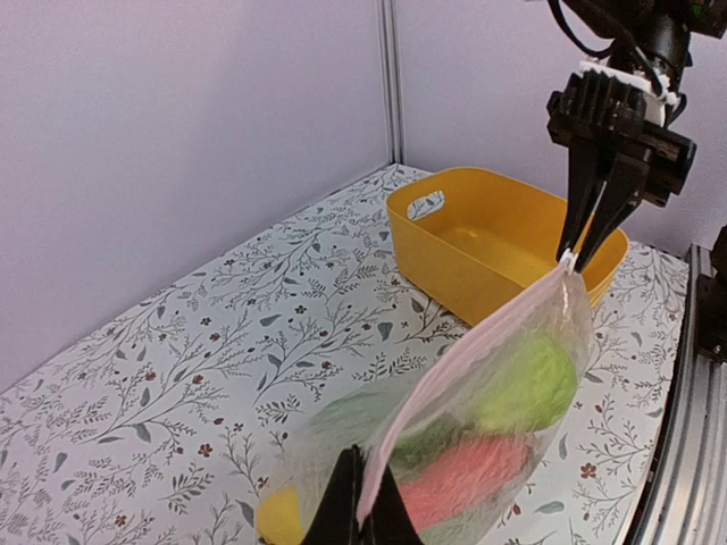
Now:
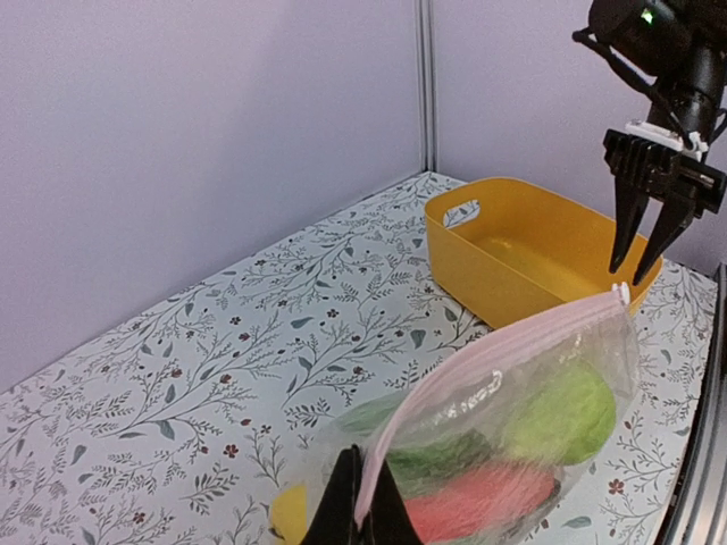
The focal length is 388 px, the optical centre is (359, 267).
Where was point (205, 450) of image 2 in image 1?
[180, 450]
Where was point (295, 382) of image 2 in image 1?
[265, 379]
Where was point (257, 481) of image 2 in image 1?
[231, 479]
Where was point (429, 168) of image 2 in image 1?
[396, 160]
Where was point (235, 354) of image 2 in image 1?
[207, 355]
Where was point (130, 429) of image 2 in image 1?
[108, 434]
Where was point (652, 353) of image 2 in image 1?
[622, 336]
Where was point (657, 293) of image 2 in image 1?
[626, 276]
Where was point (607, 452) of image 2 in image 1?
[577, 435]
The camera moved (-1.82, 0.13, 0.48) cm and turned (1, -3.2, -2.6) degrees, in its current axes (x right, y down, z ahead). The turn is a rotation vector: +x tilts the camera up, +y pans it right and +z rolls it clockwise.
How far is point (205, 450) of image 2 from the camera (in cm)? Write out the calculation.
Same point in image 1: (180, 450)
Lens distortion: too large to triangulate
Depth by eye: about 36.4 cm
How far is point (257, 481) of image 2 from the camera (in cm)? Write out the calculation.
Same point in image 1: (231, 479)
Lens distortion: too large to triangulate
Depth by eye: about 33.5 cm
